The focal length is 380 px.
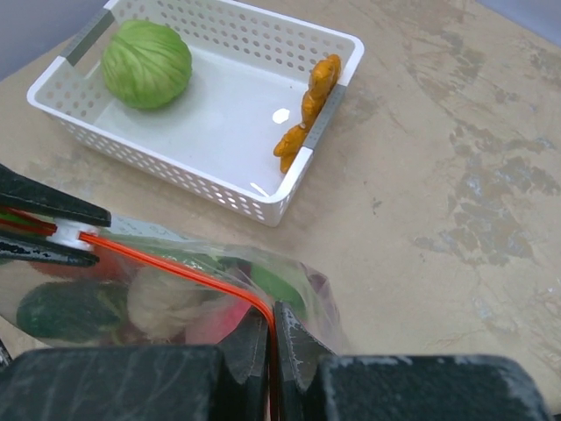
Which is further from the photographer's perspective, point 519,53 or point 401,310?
point 519,53

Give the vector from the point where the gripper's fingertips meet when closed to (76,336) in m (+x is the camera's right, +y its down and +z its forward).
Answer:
(-0.095, 0.023, 0.035)

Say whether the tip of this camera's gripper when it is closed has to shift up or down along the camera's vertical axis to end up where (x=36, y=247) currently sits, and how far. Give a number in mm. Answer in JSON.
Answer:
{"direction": "up", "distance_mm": 26}

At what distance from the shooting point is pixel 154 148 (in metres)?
0.45

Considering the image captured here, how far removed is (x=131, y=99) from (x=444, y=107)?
1.191 ft

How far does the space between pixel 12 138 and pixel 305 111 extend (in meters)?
0.38

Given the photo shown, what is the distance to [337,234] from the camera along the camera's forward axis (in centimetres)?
39.5

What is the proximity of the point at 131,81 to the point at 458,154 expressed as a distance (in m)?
0.37

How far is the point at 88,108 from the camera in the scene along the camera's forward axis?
448mm

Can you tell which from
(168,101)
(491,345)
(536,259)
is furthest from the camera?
(168,101)

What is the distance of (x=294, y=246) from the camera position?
1.288ft

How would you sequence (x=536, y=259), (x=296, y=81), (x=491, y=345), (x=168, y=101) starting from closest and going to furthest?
(x=491, y=345) → (x=536, y=259) → (x=168, y=101) → (x=296, y=81)

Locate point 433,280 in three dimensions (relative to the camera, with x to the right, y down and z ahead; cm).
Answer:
(14.9, 6.8, 37.1)

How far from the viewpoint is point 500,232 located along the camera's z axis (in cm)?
38.7

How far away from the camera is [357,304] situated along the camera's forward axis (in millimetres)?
365

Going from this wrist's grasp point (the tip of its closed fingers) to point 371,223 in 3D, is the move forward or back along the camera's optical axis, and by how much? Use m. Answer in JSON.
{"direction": "forward", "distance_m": 0.253}

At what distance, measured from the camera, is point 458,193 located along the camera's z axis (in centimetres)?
40.8

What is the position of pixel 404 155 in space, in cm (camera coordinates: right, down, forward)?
(14.0, -6.2, 43.0)

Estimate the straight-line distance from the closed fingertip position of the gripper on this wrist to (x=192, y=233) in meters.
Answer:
0.27

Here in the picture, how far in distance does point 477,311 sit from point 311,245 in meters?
0.17

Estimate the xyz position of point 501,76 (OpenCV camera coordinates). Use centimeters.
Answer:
(27.4, -16.5, 47.0)

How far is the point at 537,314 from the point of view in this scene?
35.2 centimetres

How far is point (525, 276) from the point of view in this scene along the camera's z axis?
367 mm

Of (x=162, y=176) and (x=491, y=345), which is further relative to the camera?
(x=162, y=176)

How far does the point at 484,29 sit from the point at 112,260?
555 mm

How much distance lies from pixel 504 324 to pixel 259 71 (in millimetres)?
393

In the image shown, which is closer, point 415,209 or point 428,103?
point 415,209
